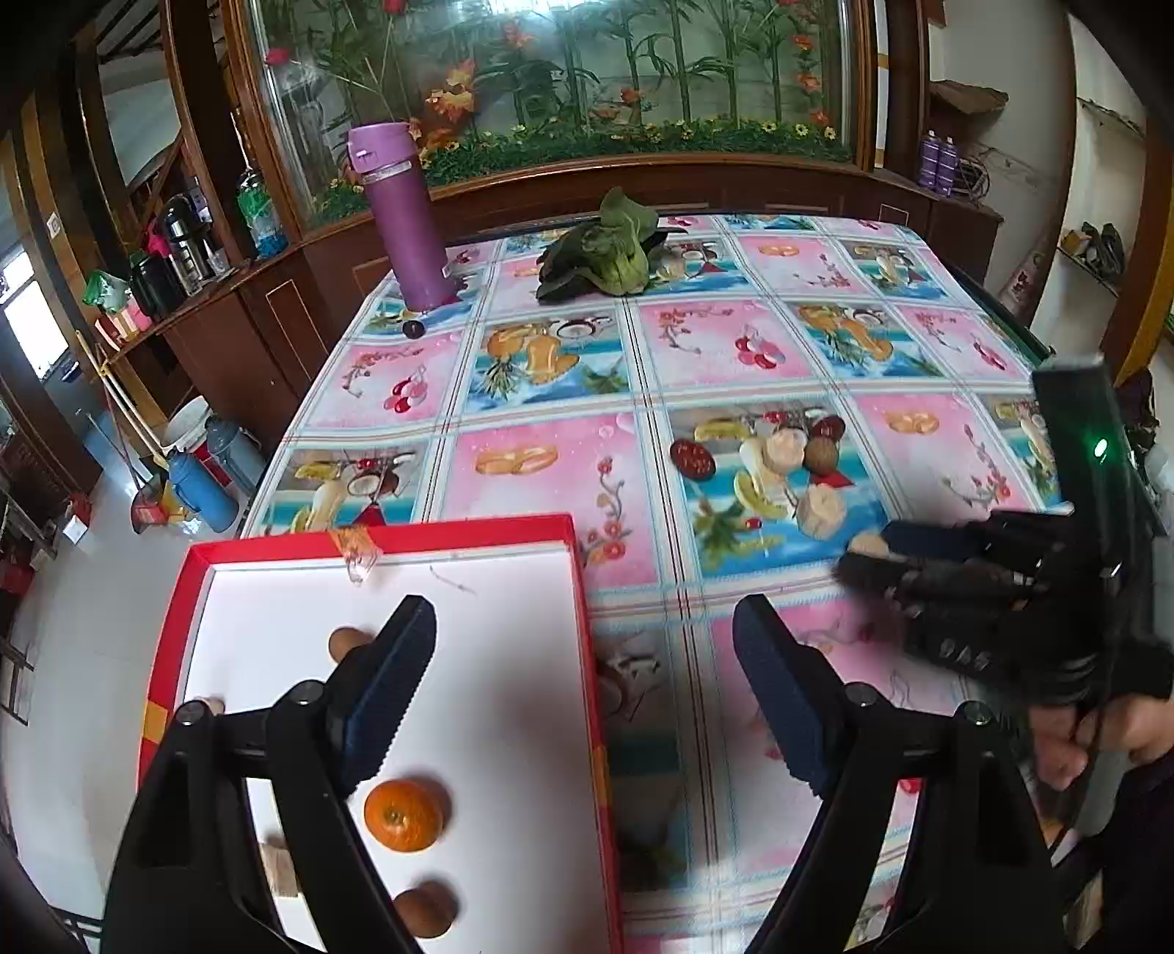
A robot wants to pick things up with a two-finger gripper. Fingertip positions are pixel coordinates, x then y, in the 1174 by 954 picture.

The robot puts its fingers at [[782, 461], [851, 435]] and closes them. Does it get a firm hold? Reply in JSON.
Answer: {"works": false, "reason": "finger_hits_object"}

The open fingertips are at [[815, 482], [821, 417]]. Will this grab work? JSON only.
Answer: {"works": true}

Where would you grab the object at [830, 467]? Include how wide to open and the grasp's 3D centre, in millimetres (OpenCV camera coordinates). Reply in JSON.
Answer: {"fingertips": [[792, 426], [837, 488]], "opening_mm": 55, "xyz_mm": [143, -18, 252]}

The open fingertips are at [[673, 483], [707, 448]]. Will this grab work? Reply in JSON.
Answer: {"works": true}

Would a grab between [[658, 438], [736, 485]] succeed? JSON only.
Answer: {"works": true}

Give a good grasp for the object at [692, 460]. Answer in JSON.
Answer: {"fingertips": [[671, 484], [709, 447]]}

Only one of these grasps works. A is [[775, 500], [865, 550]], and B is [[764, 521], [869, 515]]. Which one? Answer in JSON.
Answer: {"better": "B", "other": "blocked"}

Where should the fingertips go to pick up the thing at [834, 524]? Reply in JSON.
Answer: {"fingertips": [[771, 521], [862, 511]]}

